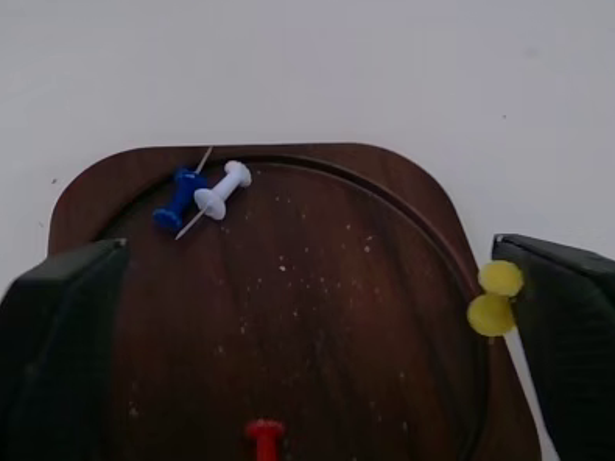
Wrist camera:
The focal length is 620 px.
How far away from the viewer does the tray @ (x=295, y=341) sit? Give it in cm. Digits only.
13.6
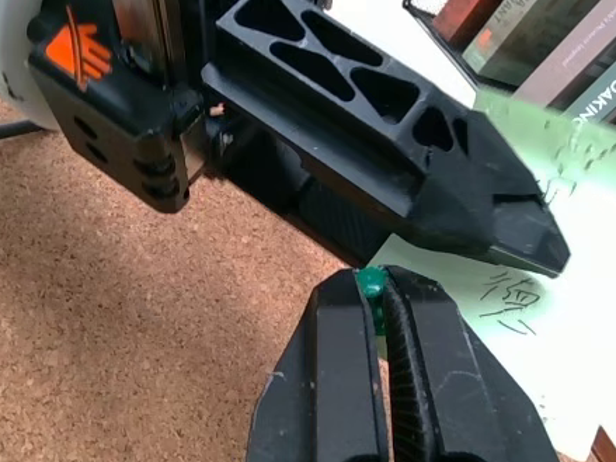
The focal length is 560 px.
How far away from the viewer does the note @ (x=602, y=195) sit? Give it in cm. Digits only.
12.6
